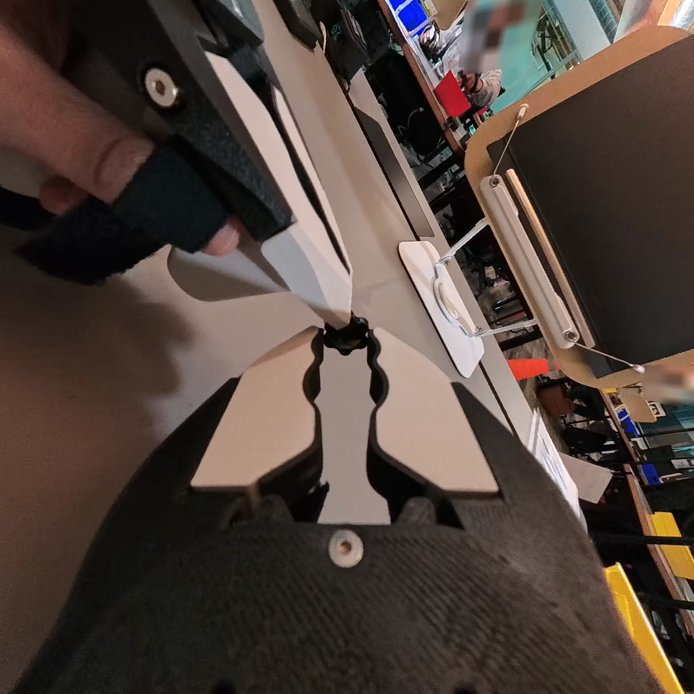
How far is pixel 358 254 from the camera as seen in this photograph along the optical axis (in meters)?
0.338

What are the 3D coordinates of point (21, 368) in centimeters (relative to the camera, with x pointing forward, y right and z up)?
(11.5, -12.8, -0.8)

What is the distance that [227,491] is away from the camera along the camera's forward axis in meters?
0.063

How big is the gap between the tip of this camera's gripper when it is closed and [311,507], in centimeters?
11.5

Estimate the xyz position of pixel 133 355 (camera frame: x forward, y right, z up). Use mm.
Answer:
(143, -105, -4)

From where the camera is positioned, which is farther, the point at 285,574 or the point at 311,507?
the point at 311,507

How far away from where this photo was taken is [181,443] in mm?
72

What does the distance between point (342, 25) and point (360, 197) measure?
1.106ft

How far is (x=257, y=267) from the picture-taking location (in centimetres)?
10.4

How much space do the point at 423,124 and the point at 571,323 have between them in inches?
68.77

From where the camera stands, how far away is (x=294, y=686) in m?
0.037

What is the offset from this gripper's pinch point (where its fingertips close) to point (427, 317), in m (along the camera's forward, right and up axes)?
(0.269, 0.115, 0.035)

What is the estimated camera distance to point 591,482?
2.072 meters

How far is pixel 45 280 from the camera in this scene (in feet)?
0.423

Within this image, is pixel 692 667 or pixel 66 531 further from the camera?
pixel 692 667

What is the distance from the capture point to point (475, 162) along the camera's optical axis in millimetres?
339

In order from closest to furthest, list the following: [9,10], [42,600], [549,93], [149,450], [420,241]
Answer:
1. [9,10]
2. [42,600]
3. [149,450]
4. [549,93]
5. [420,241]

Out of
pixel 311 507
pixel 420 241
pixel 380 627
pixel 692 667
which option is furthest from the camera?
pixel 692 667

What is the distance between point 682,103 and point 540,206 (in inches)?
5.94

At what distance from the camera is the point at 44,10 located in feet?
0.220

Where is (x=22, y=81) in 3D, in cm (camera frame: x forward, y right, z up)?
(6.5, -7.2, 5.9)

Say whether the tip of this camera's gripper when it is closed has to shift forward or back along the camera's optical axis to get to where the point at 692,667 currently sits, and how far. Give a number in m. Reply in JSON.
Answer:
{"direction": "forward", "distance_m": 1.422}

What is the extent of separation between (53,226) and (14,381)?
7.2 centimetres

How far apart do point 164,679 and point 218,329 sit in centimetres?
16.3

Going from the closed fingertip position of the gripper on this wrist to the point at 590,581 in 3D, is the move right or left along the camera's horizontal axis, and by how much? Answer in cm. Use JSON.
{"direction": "right", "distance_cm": 4.2}

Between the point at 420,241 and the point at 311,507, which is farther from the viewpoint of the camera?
the point at 420,241

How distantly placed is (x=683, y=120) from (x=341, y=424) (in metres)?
0.445
